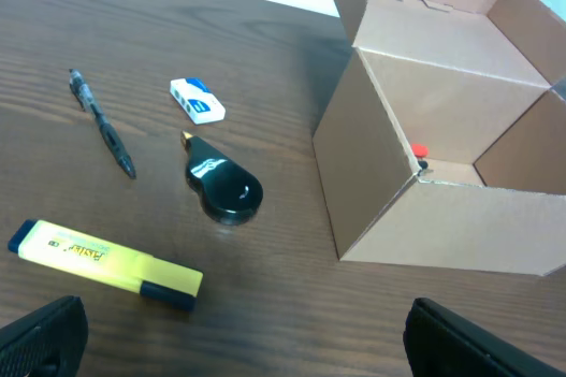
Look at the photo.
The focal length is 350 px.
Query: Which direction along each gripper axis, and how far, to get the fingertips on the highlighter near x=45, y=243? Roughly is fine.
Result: Left: 12 centimeters; down: 4 centimeters; forward: 10 centimeters.
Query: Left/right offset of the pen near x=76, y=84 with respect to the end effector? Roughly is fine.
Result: Left: 15 centimeters.
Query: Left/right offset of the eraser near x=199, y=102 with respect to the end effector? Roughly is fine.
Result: Left: 4 centimeters.
